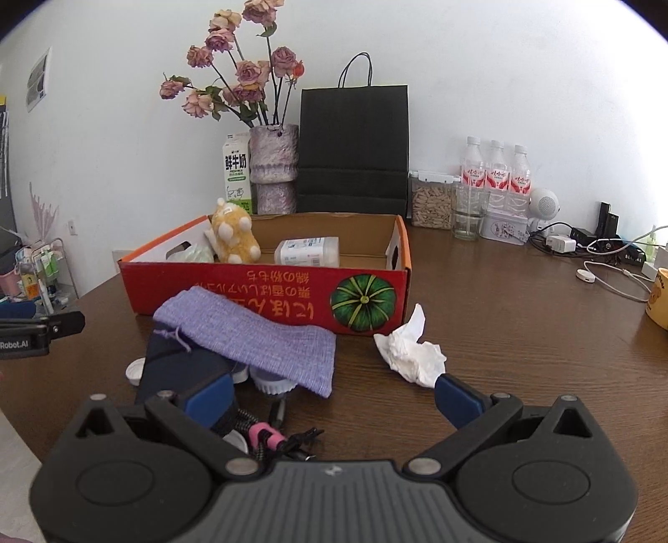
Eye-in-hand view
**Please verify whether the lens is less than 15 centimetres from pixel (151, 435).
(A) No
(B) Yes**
B

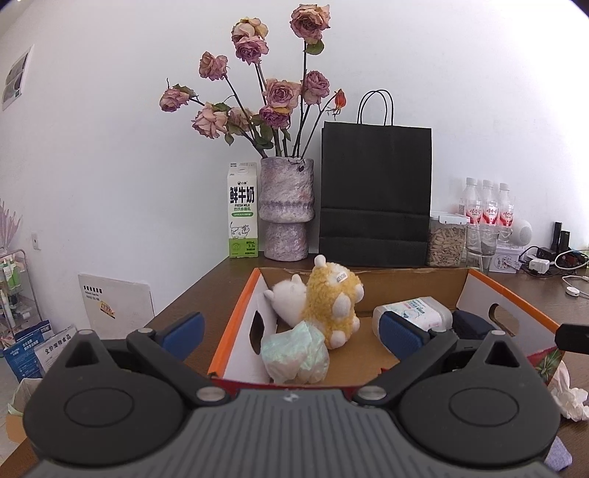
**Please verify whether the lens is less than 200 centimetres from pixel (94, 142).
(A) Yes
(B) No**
A

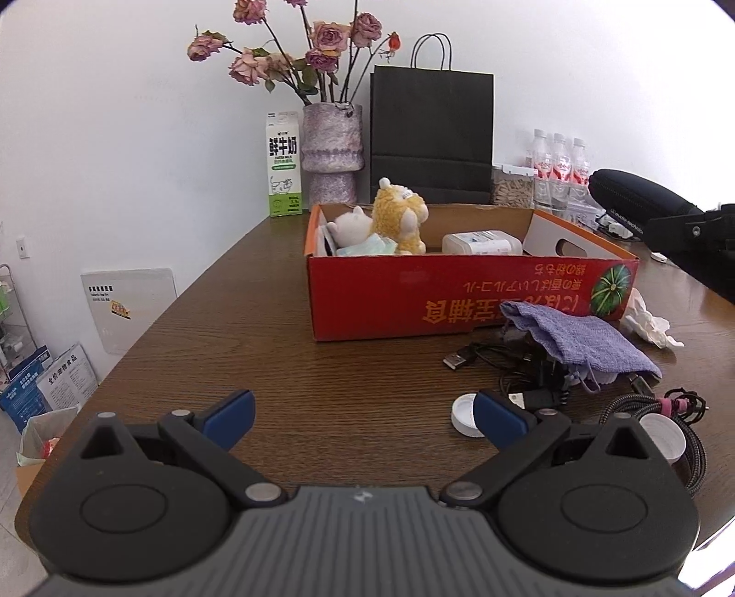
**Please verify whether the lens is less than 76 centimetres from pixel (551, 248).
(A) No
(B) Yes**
B

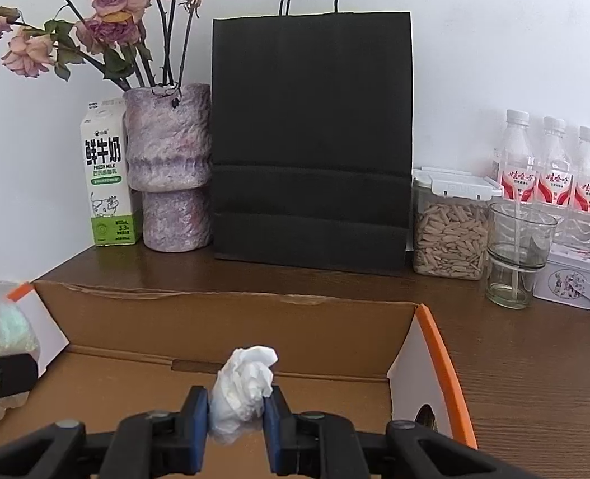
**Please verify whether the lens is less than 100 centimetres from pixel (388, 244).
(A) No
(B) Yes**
B

